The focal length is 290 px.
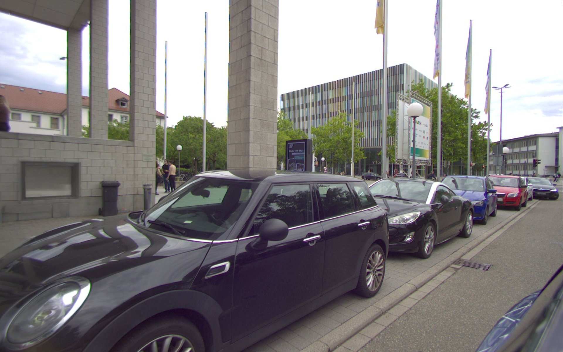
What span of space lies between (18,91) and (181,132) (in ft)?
171

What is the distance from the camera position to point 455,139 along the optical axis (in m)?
31.9

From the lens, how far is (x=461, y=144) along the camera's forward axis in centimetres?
2989

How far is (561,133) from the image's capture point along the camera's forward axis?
74.1 m

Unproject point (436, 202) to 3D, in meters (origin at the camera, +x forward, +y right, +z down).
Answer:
(5.54, 3.02, 0.55)

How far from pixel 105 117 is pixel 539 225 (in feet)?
54.7

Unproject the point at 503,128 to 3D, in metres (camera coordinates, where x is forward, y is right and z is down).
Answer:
(44.26, 34.34, -6.39)

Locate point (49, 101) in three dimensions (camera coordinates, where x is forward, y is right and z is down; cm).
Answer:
(5860, -4598, -1382)

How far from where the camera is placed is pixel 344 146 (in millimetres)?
42472

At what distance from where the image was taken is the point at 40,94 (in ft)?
194

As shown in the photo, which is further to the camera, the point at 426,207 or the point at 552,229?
the point at 552,229

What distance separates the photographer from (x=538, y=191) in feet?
63.4

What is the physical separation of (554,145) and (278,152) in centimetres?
10011

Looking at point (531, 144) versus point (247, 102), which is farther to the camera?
point (531, 144)

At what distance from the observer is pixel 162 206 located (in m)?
3.06

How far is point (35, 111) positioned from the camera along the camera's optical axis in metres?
53.4

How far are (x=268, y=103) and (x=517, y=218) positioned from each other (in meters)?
10.5

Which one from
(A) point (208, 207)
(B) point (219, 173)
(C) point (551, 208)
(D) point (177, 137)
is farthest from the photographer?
(D) point (177, 137)

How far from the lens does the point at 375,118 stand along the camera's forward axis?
7839 centimetres

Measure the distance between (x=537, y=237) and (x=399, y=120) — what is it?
9019mm

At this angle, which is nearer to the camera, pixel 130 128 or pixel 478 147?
pixel 130 128

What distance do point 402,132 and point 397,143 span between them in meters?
0.94

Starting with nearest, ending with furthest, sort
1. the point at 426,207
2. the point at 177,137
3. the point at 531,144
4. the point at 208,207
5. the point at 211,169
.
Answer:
the point at 211,169
the point at 208,207
the point at 426,207
the point at 177,137
the point at 531,144
